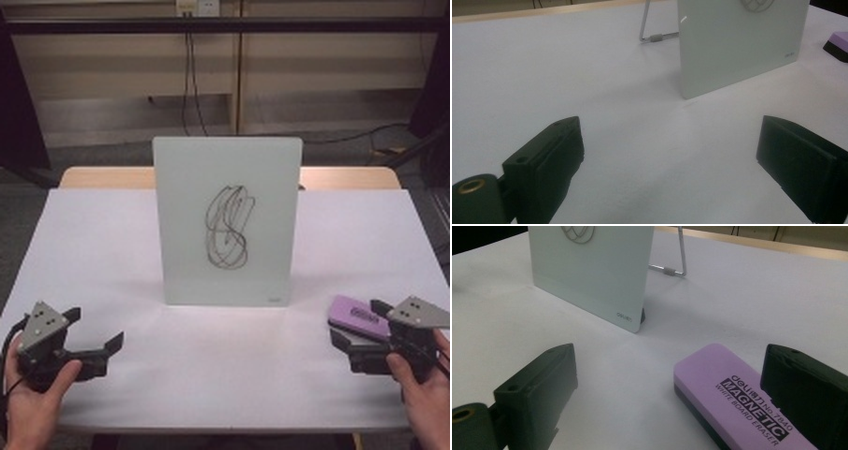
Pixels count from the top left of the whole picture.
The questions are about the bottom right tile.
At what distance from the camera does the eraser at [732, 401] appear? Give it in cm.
13 centimetres
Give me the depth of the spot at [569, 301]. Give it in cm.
28 centimetres
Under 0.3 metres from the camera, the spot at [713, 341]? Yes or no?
yes
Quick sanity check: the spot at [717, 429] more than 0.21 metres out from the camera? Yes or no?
no
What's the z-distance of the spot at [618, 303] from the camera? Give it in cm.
23 centimetres
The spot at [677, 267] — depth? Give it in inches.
13 inches
